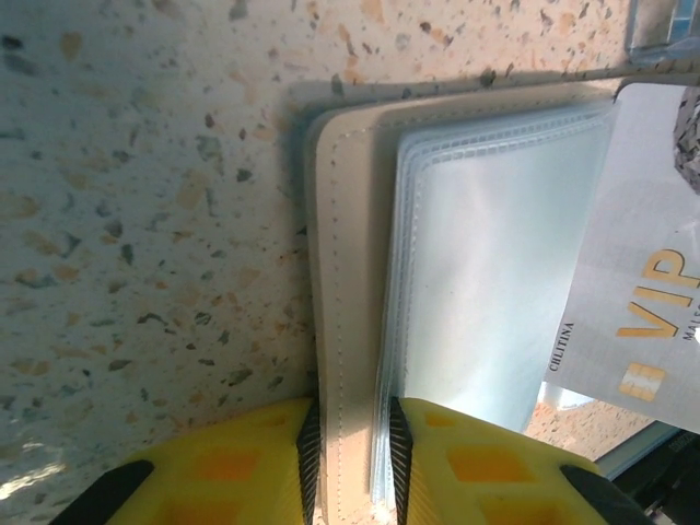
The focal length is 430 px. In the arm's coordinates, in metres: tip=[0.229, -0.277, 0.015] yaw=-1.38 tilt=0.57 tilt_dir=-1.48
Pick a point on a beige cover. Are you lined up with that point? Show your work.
Beige cover: pixel (345, 218)
Where the gripper would land: (355, 418)
Error right in the image ≈ -0.002 m
Error up in the image ≈ 0.048 m
Image right, in the arm's axes = (cos(yaw), sin(yaw)) = (cos(-1.38), sin(-1.38)) = (0.190, -0.982)
Image up, in the arm's axes = (-sin(yaw), cos(yaw)) = (0.982, 0.190)
Move = error right × image right + error up × image up = -0.002 × (0.190, -0.982) + 0.048 × (0.982, 0.190) = (0.047, 0.011) m
Goal = tip + move = (0.229, -0.277) + (0.047, 0.011) = (0.276, -0.266) m
Distance to move = √(0.047² + 0.011²) = 0.048 m
Lined up (within 0.02 m)? 0.048 ≥ 0.02, so no
